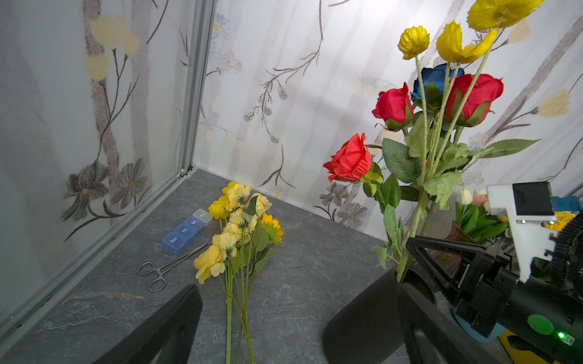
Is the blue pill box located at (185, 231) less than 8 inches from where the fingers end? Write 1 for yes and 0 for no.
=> 0
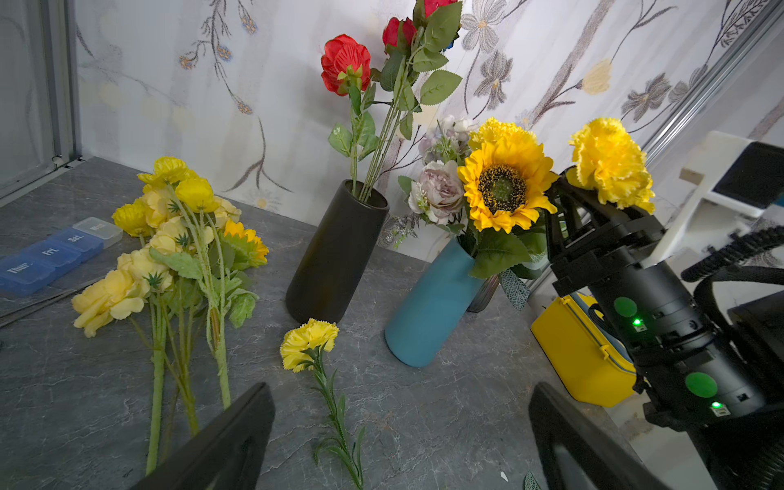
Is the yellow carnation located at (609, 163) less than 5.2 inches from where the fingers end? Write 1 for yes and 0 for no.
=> 0
